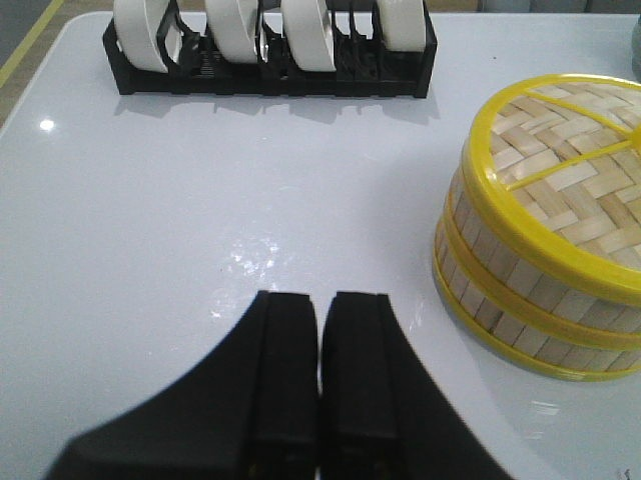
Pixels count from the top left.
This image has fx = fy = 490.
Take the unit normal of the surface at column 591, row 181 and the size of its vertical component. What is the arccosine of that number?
approximately 16 degrees

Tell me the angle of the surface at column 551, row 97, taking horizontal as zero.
approximately 13 degrees

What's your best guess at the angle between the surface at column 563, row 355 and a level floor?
approximately 90 degrees

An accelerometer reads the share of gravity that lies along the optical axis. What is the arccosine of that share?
approximately 38 degrees

